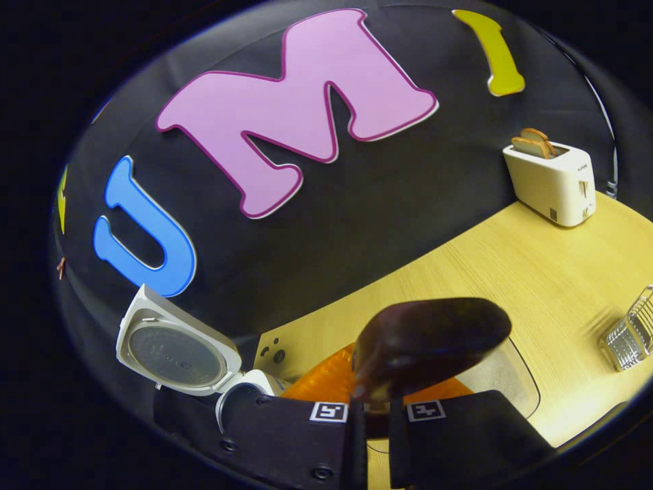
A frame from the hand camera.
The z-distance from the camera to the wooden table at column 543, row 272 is 9.6 inches.
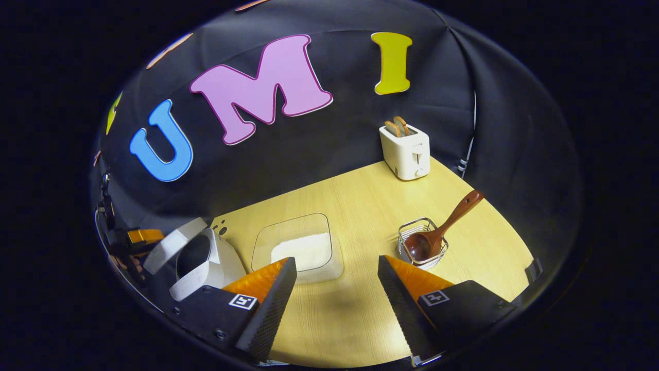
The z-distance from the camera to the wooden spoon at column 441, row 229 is 9.3 inches.
